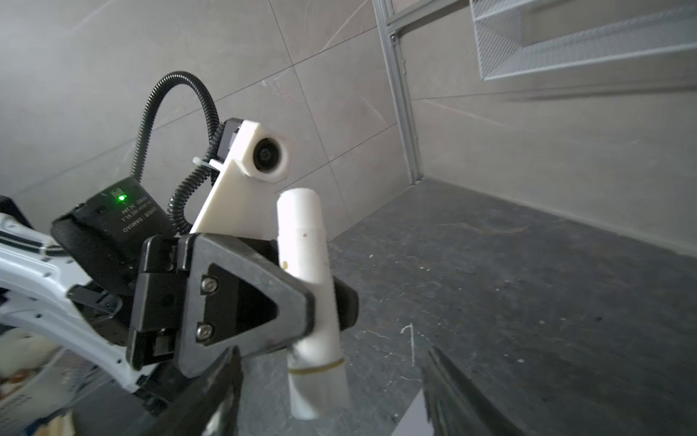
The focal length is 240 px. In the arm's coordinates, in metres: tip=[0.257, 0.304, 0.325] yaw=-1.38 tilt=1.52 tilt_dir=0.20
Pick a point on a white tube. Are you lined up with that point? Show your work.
White tube: at (318, 385)
Spot straight below the gripper: (340, 379)
Error right in the picture: about -0.009 m
Error up in the picture: about -0.002 m
Picture right, in the arm's axes = (cos(yaw), sin(yaw)) = (cos(-1.38), sin(-1.38)) = (0.190, -0.982)
Picture up, in the arm's axes = (-sin(yaw), cos(yaw)) = (0.982, 0.190)
Move = error right * picture right + error up * picture up = -0.009 * (0.190, -0.982) + (-0.002) * (0.982, 0.190) = (-0.004, 0.008) m
Goal = tip + move = (0.257, 0.304) + (-0.004, 0.008) = (0.253, 0.312) m
Length of the move = sqrt((-0.004)^2 + 0.008^2) = 0.009 m
Lined up (within 0.02 m)? 0.009 < 0.02, so yes
